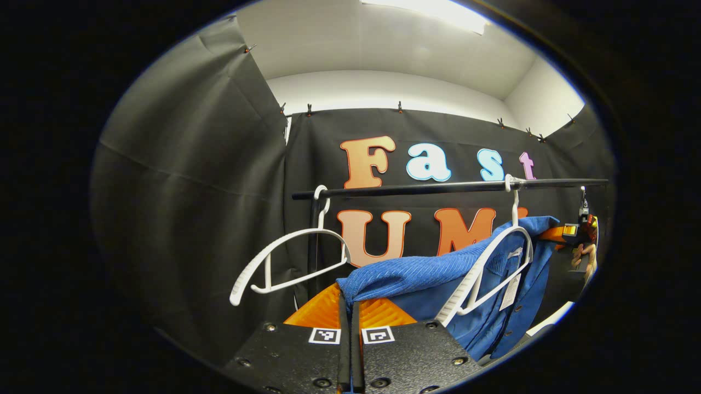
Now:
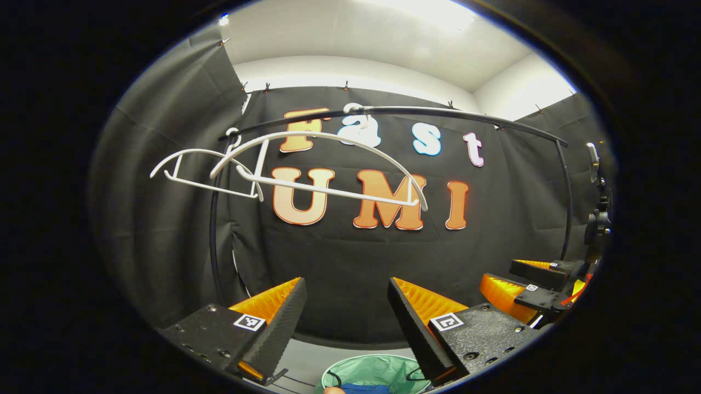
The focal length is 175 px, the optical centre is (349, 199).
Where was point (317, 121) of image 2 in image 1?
[381, 153]
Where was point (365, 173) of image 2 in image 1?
[441, 212]
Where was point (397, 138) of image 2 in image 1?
[465, 168]
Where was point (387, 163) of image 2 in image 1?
[461, 199]
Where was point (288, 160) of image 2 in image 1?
[356, 200]
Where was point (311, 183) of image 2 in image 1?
[385, 227]
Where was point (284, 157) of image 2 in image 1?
[350, 198]
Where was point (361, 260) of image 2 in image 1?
hidden
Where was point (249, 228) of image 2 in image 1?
hidden
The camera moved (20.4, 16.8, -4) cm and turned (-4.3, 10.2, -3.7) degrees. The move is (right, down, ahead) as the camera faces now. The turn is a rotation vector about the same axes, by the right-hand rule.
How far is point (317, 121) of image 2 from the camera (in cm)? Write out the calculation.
Same point in image 1: (381, 153)
Lens distortion: too large to triangulate
Depth: about 87.6 cm
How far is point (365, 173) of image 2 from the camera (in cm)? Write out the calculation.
Same point in image 1: (441, 212)
Lens distortion: too large to triangulate
Depth: about 80.9 cm
